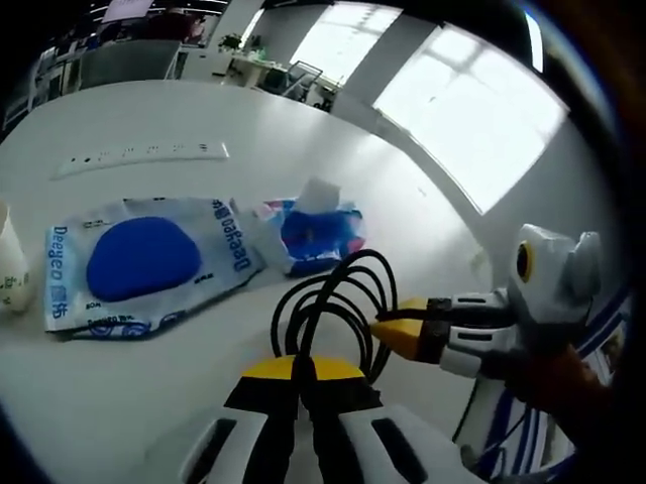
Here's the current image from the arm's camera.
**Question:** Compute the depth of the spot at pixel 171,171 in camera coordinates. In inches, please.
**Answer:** 8.8

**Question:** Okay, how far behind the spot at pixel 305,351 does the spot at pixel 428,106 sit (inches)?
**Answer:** 58.2

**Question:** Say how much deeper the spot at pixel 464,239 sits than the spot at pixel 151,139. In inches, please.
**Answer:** 19.3

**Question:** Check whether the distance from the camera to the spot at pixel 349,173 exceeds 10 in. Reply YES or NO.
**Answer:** YES

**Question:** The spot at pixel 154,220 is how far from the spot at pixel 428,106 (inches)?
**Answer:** 99.2

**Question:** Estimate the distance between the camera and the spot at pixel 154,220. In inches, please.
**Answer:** 6.4

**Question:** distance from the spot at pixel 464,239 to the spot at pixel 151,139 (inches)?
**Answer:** 40.4

